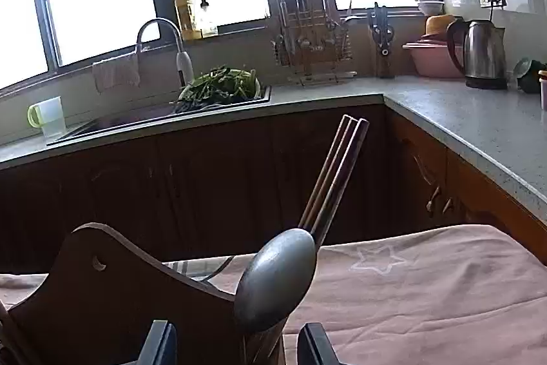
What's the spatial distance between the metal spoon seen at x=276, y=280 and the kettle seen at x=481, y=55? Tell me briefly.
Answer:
~50 in
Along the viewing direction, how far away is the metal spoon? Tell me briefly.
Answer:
Approximately 4 in.
